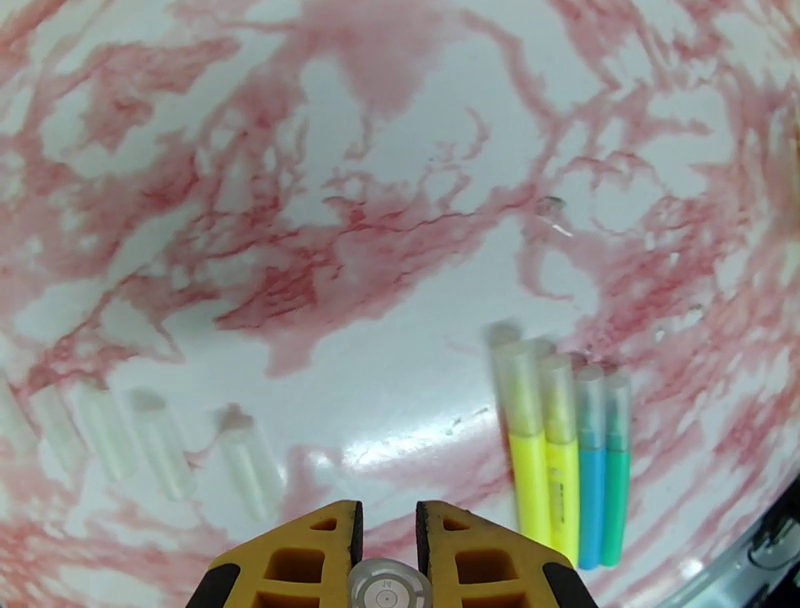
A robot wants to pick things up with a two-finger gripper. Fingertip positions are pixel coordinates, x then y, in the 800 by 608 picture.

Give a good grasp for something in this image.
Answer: [[492, 511], [635, 452]]

